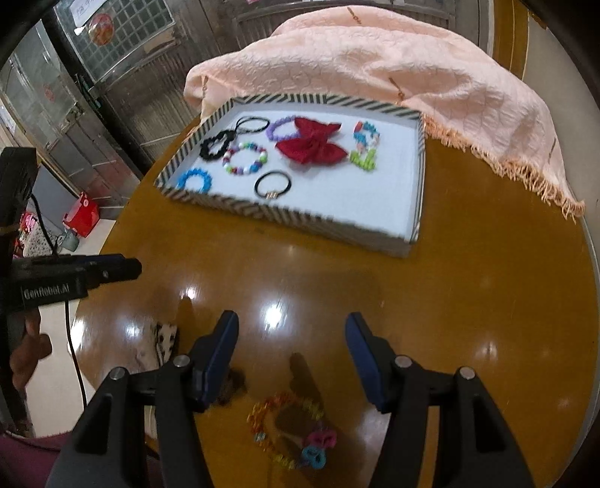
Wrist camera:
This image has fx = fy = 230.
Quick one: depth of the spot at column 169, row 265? About 24.7 centimetres.
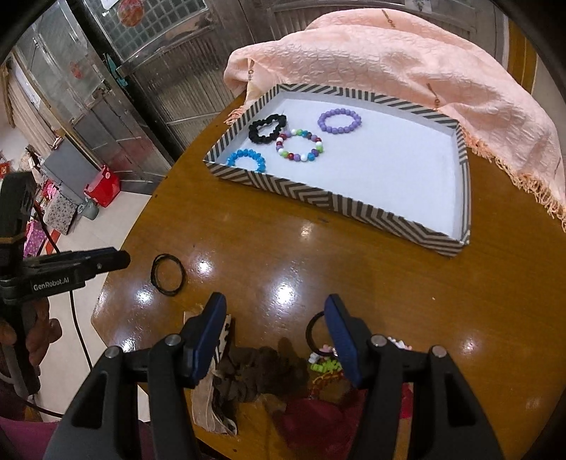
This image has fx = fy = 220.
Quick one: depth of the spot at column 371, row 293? About 18.1 centimetres.
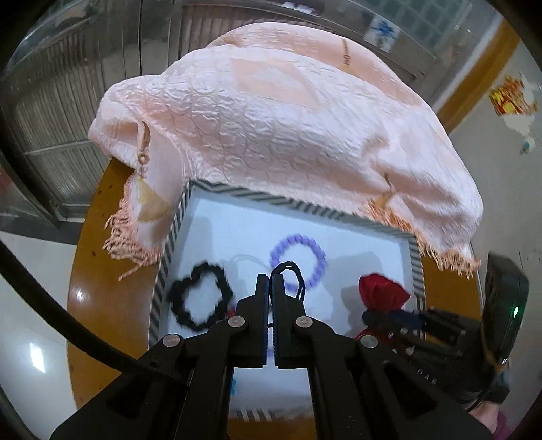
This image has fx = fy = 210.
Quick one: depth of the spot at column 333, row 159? About 22.3 centimetres.
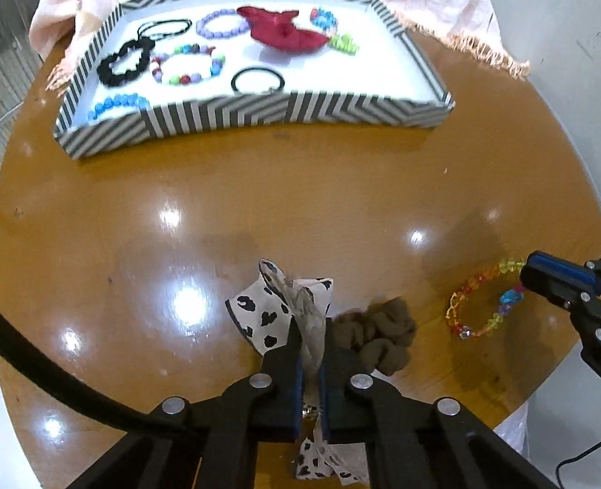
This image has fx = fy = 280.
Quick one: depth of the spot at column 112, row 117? About 14.1 centimetres.
